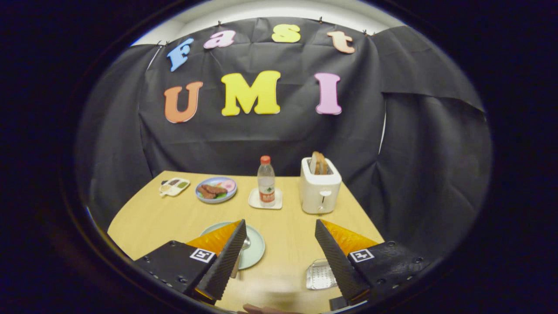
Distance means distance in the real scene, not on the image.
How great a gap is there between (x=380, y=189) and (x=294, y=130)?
0.726 meters

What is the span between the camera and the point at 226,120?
29.90 inches

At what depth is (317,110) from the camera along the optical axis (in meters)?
0.751

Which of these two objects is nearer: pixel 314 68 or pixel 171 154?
pixel 314 68

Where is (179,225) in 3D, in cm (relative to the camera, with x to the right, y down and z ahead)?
(-38.3, 28.0, 35.3)

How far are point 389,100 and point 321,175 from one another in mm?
766

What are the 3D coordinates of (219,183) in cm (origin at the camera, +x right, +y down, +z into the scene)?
(-31.4, 13.6, 64.1)

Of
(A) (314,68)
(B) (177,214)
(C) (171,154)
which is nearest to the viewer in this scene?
(B) (177,214)

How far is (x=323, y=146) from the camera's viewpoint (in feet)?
2.727

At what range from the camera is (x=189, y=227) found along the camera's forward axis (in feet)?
1.183

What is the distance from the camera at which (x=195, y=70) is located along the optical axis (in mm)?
609

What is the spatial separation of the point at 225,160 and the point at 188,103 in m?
0.523

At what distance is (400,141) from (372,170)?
12.70 inches

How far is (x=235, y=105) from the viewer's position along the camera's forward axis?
731 millimetres

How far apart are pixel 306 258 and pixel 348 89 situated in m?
0.977

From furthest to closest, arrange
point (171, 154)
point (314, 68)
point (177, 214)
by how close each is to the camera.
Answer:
point (171, 154)
point (314, 68)
point (177, 214)

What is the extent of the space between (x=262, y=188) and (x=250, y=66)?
0.785 metres

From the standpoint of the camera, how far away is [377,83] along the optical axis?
637 mm

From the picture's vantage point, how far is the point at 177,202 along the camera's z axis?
48.1 centimetres

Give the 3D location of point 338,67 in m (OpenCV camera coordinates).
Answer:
(0.347, -0.666, 0.643)

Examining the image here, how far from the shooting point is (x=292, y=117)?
76.8cm

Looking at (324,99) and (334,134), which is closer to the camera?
(324,99)

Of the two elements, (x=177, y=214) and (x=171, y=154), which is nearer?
(x=177, y=214)
